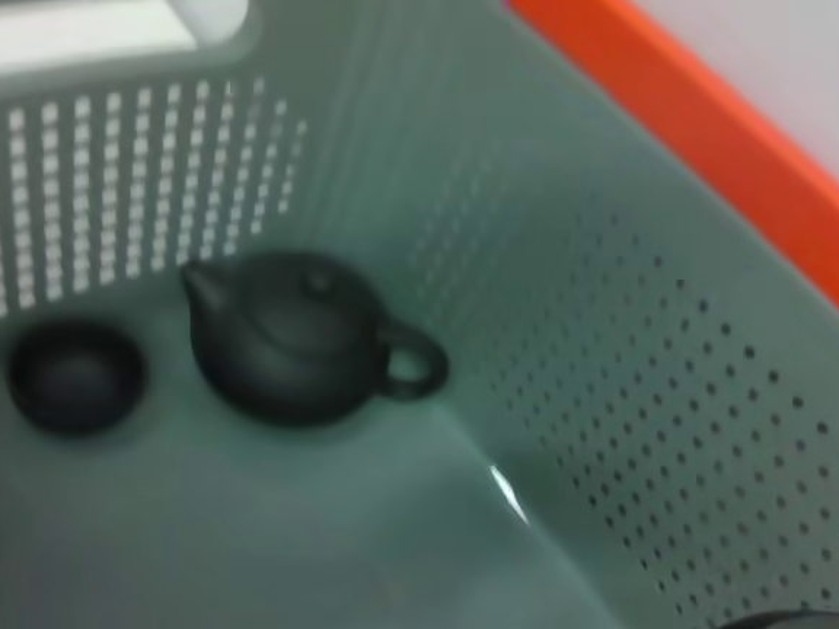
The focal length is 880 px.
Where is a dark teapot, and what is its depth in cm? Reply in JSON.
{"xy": [294, 338], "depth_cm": 33.3}
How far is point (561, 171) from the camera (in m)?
0.290
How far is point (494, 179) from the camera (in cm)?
31.3
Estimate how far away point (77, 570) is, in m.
0.304
